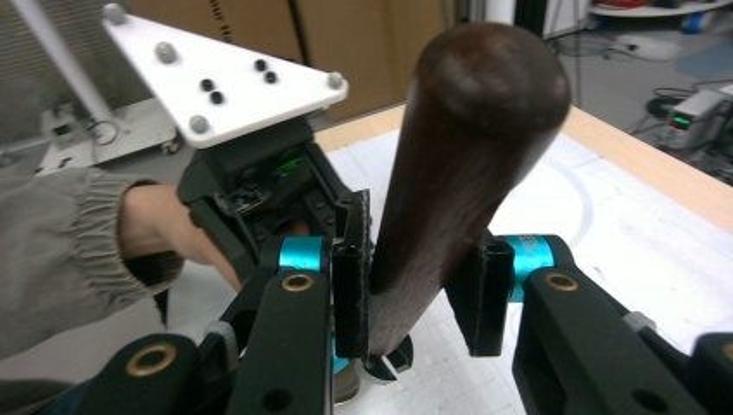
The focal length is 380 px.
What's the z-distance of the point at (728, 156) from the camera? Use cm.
140
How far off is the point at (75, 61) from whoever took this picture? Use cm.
189
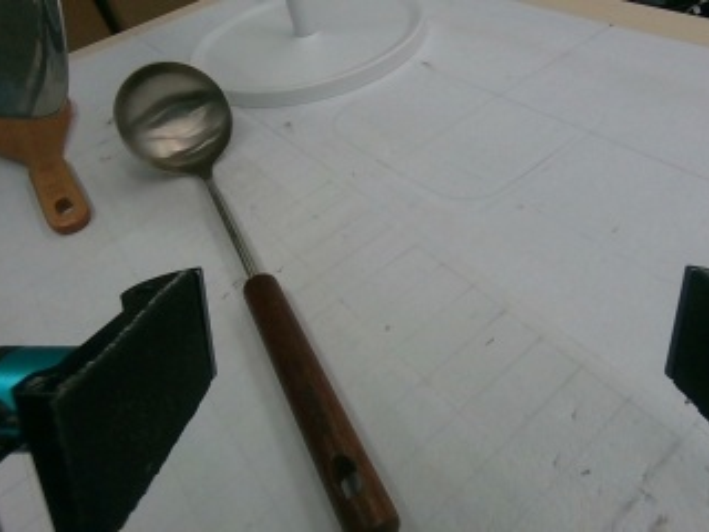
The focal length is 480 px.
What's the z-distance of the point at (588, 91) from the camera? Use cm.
30
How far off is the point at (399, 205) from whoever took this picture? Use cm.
27
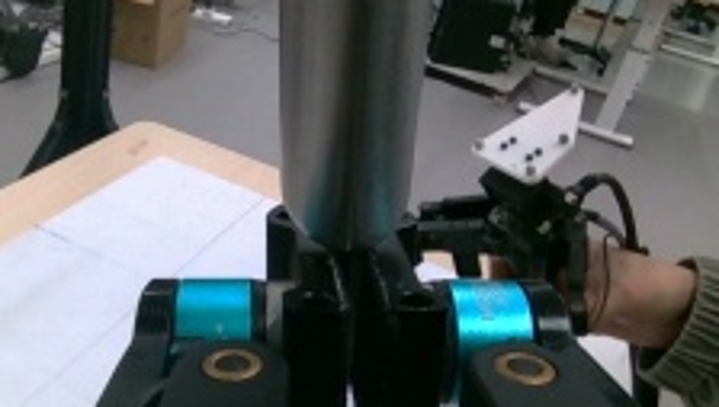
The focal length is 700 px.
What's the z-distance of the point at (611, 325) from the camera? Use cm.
46
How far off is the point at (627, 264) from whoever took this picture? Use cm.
46
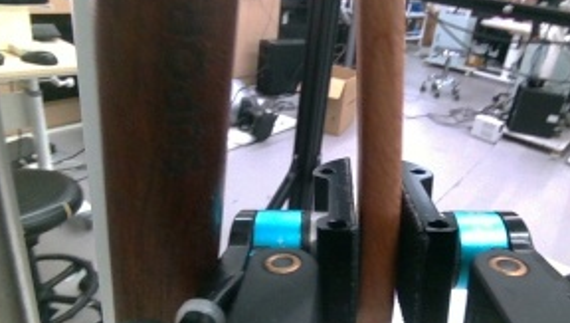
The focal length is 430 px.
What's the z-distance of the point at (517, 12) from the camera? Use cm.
106
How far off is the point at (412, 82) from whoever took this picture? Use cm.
444
